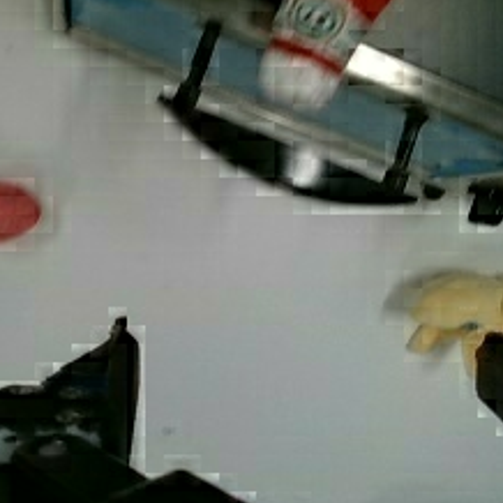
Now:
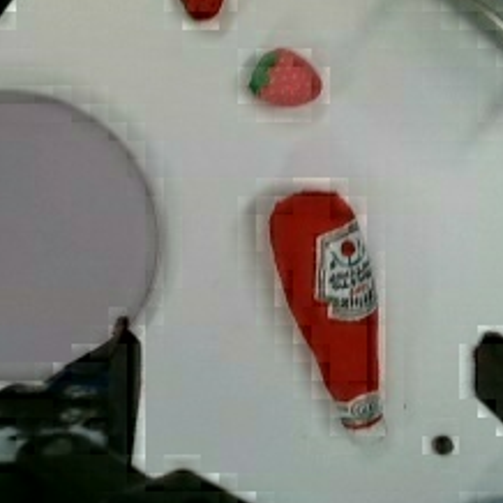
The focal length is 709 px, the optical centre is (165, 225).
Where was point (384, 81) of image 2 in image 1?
out of view
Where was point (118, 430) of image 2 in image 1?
on the gripper
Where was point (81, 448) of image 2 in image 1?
on the gripper
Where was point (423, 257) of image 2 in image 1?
out of view
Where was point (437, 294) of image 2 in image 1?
out of view
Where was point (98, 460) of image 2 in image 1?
on the gripper
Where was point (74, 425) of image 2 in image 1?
on the gripper
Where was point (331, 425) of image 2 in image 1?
out of view
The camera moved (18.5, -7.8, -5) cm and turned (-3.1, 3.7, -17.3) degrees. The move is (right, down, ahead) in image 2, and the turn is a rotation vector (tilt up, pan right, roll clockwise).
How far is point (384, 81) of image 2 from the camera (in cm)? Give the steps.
Same point in image 1: out of view, so can't triangulate
Depth ≈ 52.8 cm
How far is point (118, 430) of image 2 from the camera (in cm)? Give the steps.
Same point in image 1: it moves with the camera, so can't triangulate
Depth ≈ 12.0 cm
